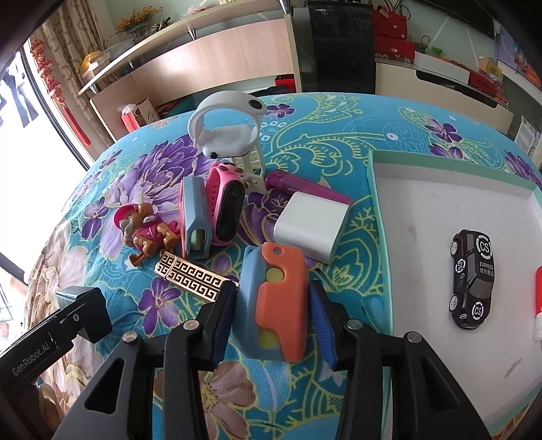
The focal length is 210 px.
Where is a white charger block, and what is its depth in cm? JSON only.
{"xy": [311, 223], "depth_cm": 13.4}
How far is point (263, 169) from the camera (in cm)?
19.9
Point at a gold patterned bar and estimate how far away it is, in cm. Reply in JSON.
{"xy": [200, 281], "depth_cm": 13.5}
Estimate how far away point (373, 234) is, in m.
0.15
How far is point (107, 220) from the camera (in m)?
0.22
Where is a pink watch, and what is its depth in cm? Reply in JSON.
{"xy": [224, 188], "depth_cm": 14.0}
